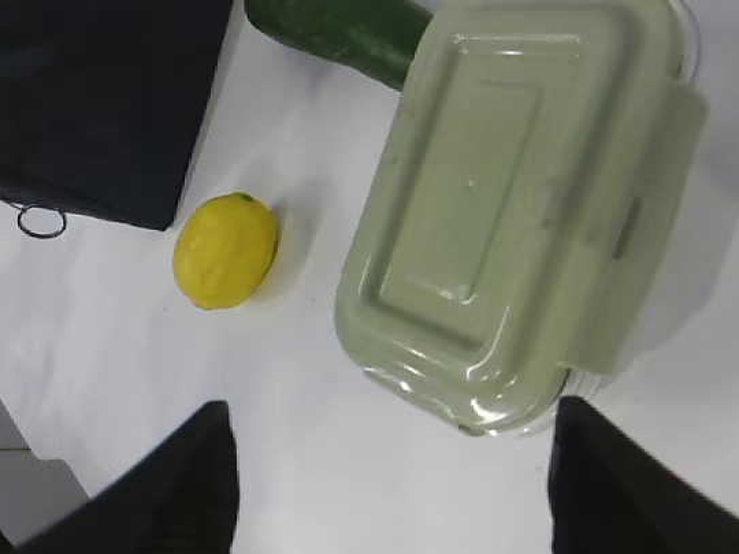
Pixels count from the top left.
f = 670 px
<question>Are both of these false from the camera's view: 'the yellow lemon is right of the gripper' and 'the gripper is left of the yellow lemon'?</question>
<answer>Yes</answer>
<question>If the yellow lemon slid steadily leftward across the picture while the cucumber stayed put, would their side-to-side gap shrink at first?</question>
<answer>No</answer>
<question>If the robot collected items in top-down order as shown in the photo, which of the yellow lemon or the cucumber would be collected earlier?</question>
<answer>The cucumber</answer>
